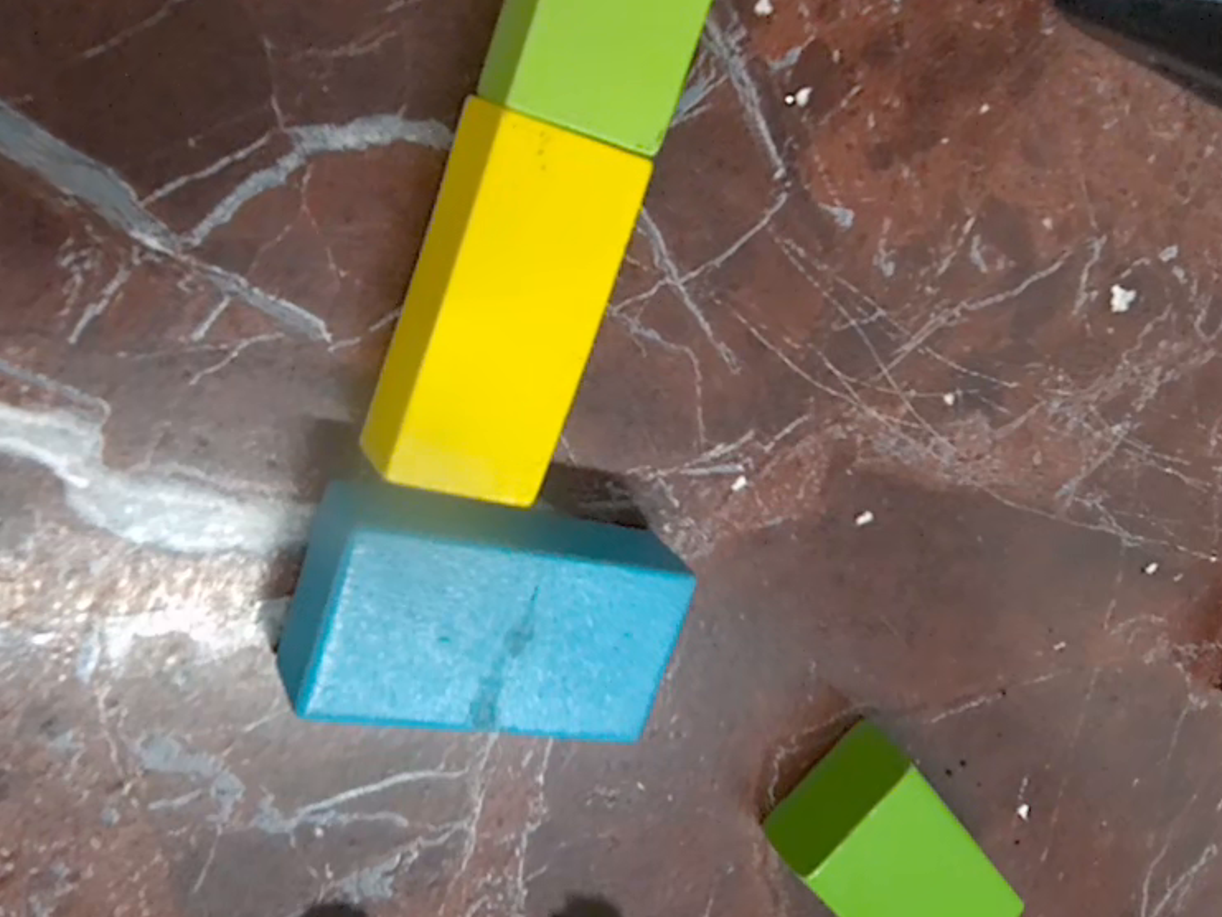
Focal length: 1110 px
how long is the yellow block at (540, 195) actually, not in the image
4.9 centimeters
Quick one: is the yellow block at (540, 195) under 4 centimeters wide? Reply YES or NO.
YES
